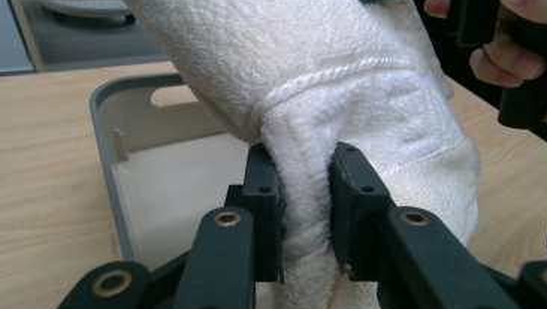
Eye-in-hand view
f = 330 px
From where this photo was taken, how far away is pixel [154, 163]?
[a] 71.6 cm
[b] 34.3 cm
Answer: b
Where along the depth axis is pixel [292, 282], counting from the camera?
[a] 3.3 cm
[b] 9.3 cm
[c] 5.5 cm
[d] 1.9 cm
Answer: b
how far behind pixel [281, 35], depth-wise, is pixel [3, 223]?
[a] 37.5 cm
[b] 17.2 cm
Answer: b
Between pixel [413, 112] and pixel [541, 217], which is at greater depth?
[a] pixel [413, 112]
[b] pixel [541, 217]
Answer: b
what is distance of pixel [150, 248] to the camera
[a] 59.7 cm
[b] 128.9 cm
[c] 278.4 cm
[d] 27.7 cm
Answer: d
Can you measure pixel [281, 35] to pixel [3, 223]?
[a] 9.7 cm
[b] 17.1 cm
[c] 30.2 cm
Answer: c
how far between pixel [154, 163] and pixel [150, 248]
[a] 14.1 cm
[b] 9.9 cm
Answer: b
